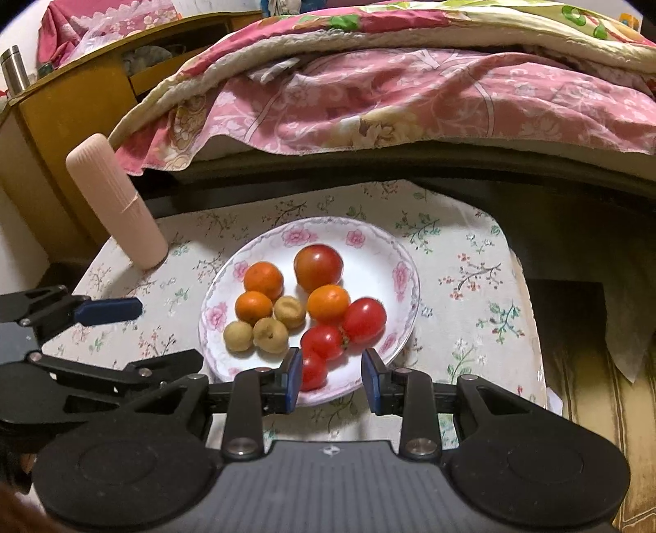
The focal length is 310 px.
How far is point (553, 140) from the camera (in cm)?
21.4
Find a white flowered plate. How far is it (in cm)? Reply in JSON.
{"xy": [379, 269], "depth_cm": 25.9}
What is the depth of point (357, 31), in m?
0.229
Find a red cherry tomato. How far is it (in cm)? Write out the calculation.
Location: (365, 317)
Endpoints: (344, 331), (384, 308)
Apparent size = √((384 - 344)² + (331 - 308)²) = 46 px
Real size ≈ 3.2 cm
Distance from the camera = focal length · real size / apparent size = 310 · 3.2 / 46 = 21.6 cm
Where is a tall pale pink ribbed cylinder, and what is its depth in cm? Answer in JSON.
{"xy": [108, 189], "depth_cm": 25.7}
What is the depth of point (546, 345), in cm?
44.2
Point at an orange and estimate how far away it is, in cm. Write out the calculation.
Location: (263, 276)
Endpoints: (246, 272), (282, 286)
Apparent size = √((282 - 246)² + (286 - 272)²) = 39 px
Real size ≈ 3.5 cm
Distance from the camera = focal length · real size / apparent size = 310 · 3.5 / 39 = 27.8 cm
